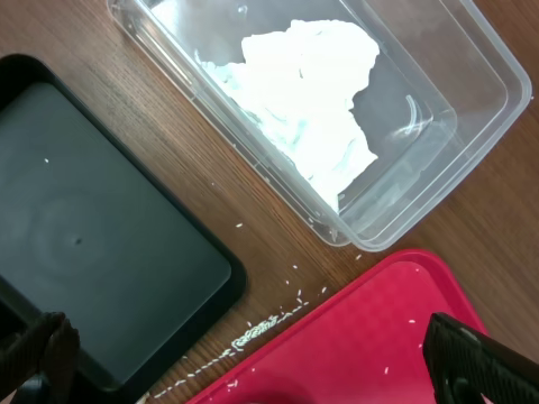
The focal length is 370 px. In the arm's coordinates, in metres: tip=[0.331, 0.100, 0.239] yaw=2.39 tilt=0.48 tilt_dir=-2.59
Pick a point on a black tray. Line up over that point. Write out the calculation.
Black tray: pixel (42, 228)
Going straight down, the gripper lands at: (213, 239)
Gap right in the picture ≈ -0.151 m
Gap up in the picture ≈ 0.009 m
Picture right, in the arm's axes = (cos(yaw), sin(yaw)) = (cos(2.39), sin(2.39)) = (-0.731, 0.683)
Picture up, in the arm's axes = (-sin(yaw), cos(yaw)) = (-0.683, -0.731)
Move = gap right × picture right + gap up × picture up = -0.151 × (-0.731, 0.683) + 0.009 × (-0.683, -0.731) = (0.104, -0.110) m
Target = tip + move = (0.331, 0.100) + (0.104, -0.110) = (0.435, -0.010) m
Length of the move = √(0.104² + (-0.110)²) = 0.151 m
Lined up already (within 0.02 m)? 0.151 ≥ 0.02, so no
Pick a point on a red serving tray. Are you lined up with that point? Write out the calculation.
Red serving tray: pixel (344, 359)
Going straight down, the gripper lands at: (213, 239)
Gap right in the picture ≈ 0.132 m
Gap up in the picture ≈ -0.120 m
Picture right, in the arm's axes = (cos(yaw), sin(yaw)) = (cos(2.39), sin(2.39)) = (-0.731, 0.683)
Picture up, in the arm's axes = (-sin(yaw), cos(yaw)) = (-0.683, -0.731)
Move = gap right × picture right + gap up × picture up = 0.132 × (-0.731, 0.683) + (-0.120) × (-0.683, -0.731) = (-0.015, 0.178) m
Target = tip + move = (0.331, 0.100) + (-0.015, 0.178) = (0.316, 0.278) m
Length of the move = √((-0.015)² + 0.178²) = 0.179 m
Lined up (within 0.02 m)? 0.179 ≥ 0.02, so no
